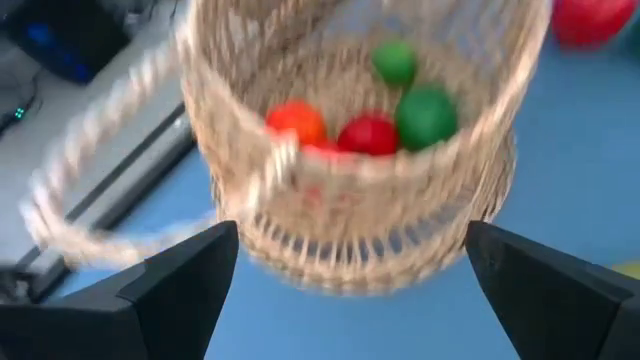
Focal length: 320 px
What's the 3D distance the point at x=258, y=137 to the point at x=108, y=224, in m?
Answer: 0.362 m
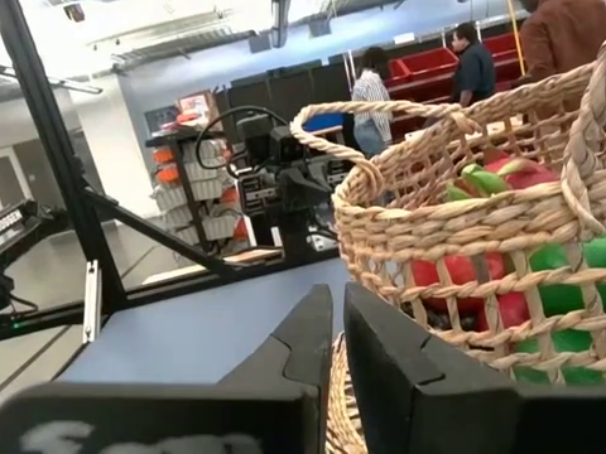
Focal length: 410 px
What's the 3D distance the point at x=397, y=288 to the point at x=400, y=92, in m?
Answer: 3.944 m
